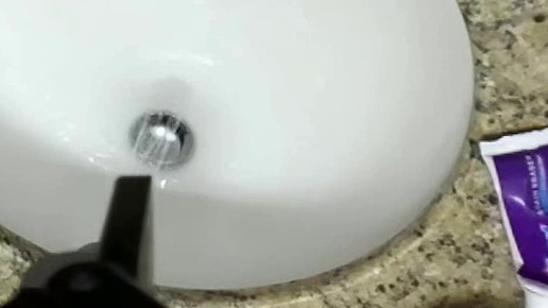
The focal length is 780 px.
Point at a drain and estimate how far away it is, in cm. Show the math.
Position in the image: (160, 133)
Opposite edges: (131, 140), (193, 140)
Size in pixels = 193 - 131 = 62 px
Actual size: about 4.4 cm
Distance = focal length * actual size / size in pixels = 780 * 4.4 / 62 = 55.4 cm
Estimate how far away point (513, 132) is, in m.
0.492
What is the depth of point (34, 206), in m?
0.579
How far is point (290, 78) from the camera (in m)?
0.505
